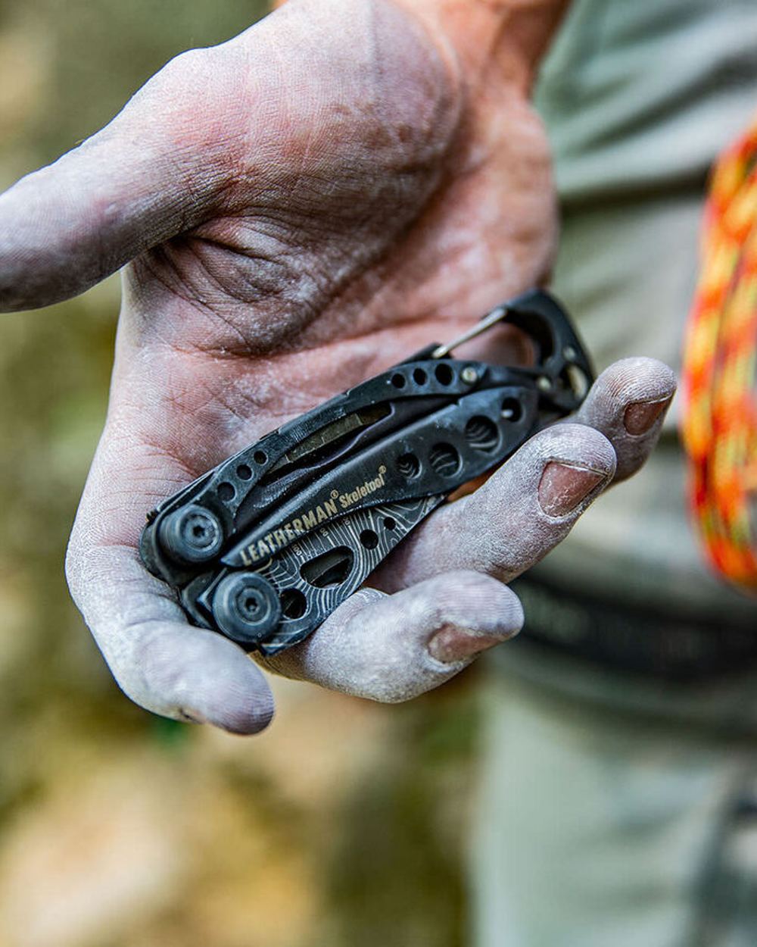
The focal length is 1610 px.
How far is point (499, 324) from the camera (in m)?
0.396
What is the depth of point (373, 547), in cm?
34.1
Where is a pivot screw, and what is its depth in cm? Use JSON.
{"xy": [246, 607], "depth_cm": 32.0}
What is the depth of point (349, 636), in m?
0.308
